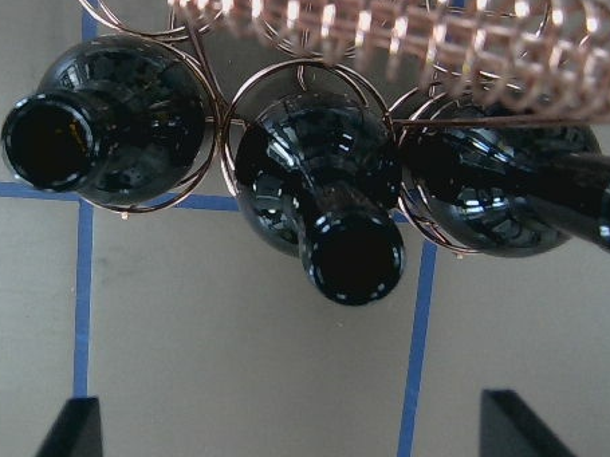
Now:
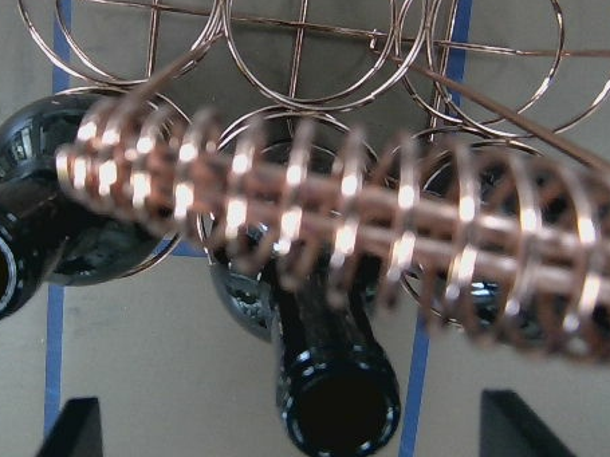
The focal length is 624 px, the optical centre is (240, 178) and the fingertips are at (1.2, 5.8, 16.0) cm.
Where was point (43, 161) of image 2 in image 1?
[92, 84]
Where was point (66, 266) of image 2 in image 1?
[108, 180]
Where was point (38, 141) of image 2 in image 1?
[84, 73]
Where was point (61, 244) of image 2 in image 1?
[110, 151]
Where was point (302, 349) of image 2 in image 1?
[319, 216]
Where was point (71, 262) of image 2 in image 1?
[113, 175]
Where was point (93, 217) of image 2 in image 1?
[136, 133]
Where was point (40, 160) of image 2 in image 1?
[89, 84]
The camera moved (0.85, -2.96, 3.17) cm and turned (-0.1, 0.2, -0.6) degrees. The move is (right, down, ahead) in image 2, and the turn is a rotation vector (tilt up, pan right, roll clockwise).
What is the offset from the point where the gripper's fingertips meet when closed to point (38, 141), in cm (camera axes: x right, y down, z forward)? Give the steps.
Same point in image 1: (84, 73)
Lens distortion: small
Corrected for the turn = (84, 73) rotated by (0.1, -0.2, 0.6) degrees = (83, 70)
Disparity in y = 70 − 141 = -71 px
Pixels from centre = 70 − 178 = -108 px
Depth = (focal length × move down − pixels from centre × move ahead) / disparity = (624 × (-2.96) − (-108) × 3.17) / (-71) = (-1847.04 − (-342.36)) / (-71) = -1504.68 / (-71) = 21.2 cm
Right of the camera = (x − centre x) × depth / focal length = (38 − 240) × 21.2 / 624 = -6.9 cm
Down from the camera = (y − centre y) × depth / focal length = (141 − 178) × 21.2 / 624 = -1.3 cm
From the fingertips = (right, down, depth) − fingertips = (-6.9, -1.3, 21.2) − (1.2, 5.8, 16.0) = (-8.1, -7.1, 5.2) cm
Is that point where the fingertips would close? no
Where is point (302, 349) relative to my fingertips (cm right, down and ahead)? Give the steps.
Same point in image 1: (319, 216)
Lens distortion: small
Corrected for the turn = (319, 216) rotated by (0.1, -0.2, 0.6) degrees = (316, 216)
Disparity in y = 216 − 349 = -133 px
Pixels from centre = 216 − 178 = 38 px
Depth = (focal length × move down − pixels from centre × move ahead) / disparity = (624 × (-2.96) − 38 × 3.17) / (-133) = (-1847.04 − 120.46) / (-133) = -1967.5 / (-133) = 14.8 cm
Right of the camera = (x − centre x) × depth / focal length = (302 − 240) × 14.8 / 624 = 1.5 cm
Down from the camera = (y − centre y) × depth / focal length = (349 − 178) × 14.8 / 624 = 4.1 cm
From the fingertips = (right, down, depth) − fingertips = (1.5, 4.1, 14.8) − (1.2, 5.8, 16.0) = (0.3, -1.7, -1.2) cm
Is that point where the fingertips would close? no
